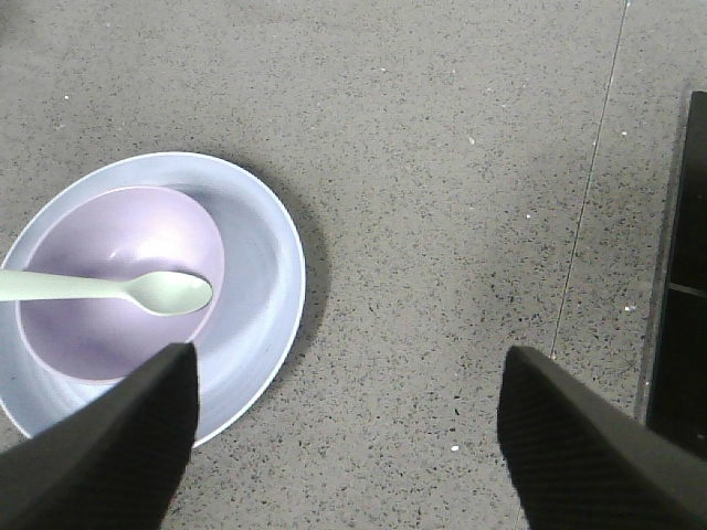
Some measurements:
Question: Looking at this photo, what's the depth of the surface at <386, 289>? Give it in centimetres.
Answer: ~38.6 centimeters

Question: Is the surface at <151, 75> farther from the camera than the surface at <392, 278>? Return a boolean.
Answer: True

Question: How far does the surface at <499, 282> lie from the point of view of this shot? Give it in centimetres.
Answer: ~38.0 centimeters

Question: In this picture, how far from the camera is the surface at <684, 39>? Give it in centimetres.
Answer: ~45.6 centimeters

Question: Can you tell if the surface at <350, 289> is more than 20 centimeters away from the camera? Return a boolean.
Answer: True

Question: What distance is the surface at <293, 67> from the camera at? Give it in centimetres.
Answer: ~48.4 centimeters

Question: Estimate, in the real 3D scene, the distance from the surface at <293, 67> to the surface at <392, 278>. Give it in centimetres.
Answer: ~22.0 centimeters

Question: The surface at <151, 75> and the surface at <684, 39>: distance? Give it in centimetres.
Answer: ~45.8 centimeters

